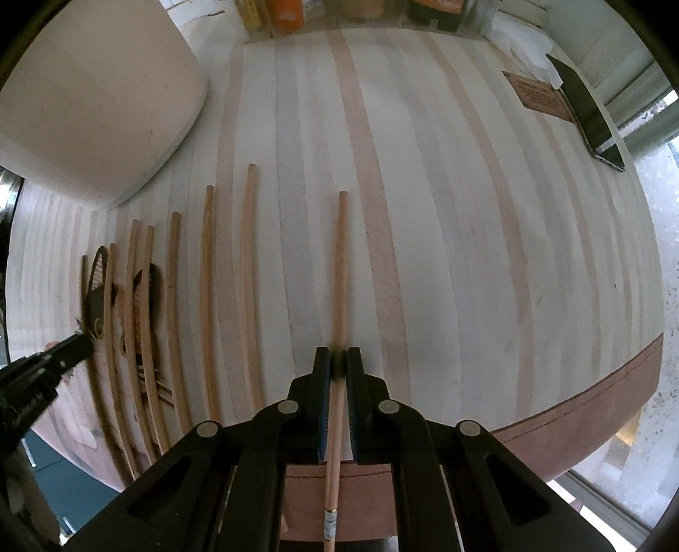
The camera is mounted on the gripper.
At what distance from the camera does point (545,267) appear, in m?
0.126 m.
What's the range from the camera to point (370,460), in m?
0.063 m.
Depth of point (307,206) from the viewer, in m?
0.135 m.
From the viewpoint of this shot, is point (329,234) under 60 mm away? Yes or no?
No.
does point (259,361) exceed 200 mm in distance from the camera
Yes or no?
No.
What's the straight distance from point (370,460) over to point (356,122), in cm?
16.7 cm.
